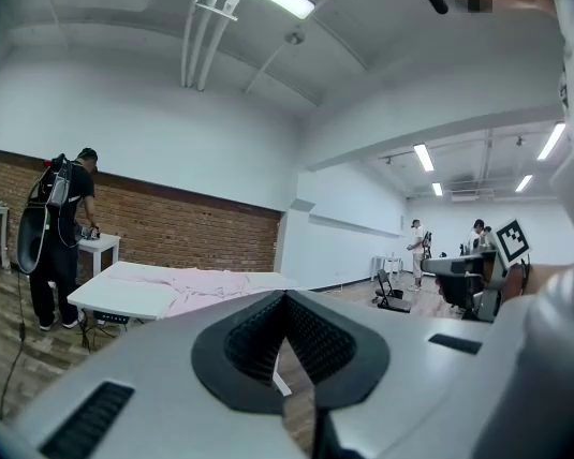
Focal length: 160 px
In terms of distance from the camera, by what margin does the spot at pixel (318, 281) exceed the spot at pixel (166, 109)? 1.82 m.
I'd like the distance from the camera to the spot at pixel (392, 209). 4.92 m.
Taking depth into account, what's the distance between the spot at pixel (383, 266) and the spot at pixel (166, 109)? 6.40 m.
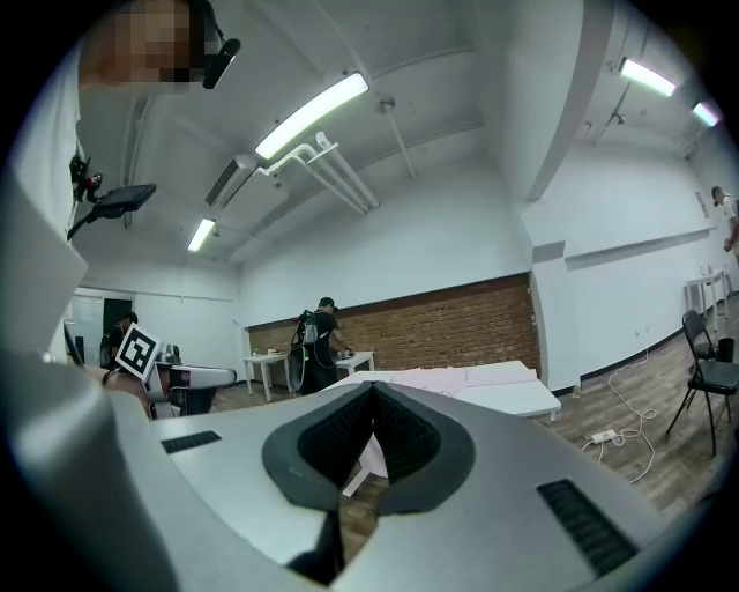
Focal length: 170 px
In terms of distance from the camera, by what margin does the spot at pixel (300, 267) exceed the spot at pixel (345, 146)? 1.20 m.
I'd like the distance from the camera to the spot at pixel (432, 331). 2.06 m.
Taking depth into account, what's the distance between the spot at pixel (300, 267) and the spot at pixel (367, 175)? 1.85 m.
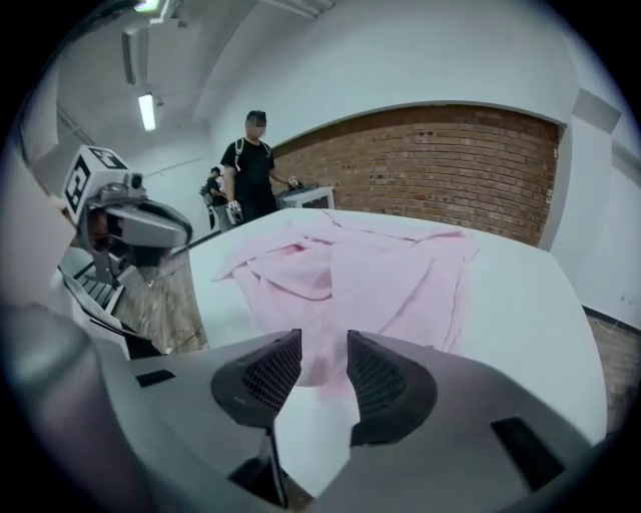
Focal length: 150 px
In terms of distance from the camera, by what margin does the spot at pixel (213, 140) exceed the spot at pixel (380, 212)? 1.20 m.
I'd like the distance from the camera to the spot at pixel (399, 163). 1.11 m.
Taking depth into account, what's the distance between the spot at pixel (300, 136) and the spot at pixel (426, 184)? 1.51 m.
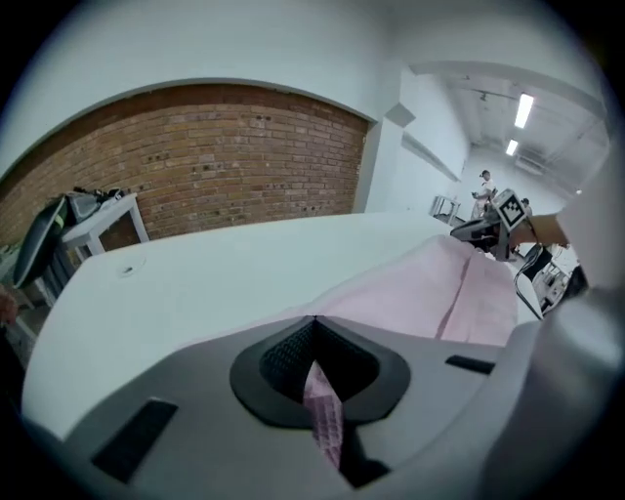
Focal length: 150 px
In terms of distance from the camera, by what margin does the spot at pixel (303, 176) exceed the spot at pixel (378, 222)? 0.87 m.
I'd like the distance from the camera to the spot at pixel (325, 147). 1.21 m.
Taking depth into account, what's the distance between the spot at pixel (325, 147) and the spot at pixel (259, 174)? 0.66 m.
